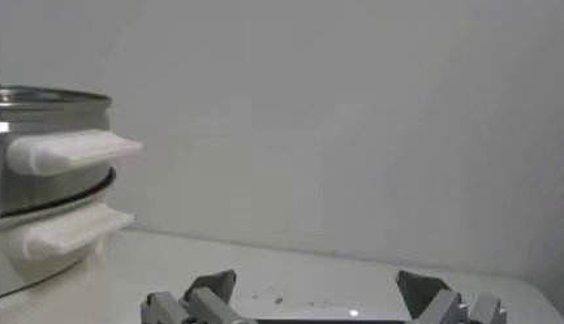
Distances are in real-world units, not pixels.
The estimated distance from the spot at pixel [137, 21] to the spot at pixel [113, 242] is 0.324 meters.
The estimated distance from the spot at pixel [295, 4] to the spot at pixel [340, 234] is 0.328 meters.
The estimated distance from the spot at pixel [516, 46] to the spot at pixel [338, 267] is 0.370 meters.
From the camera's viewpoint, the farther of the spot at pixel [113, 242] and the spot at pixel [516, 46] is the spot at pixel [113, 242].
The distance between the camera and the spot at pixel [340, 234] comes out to 0.617 meters.
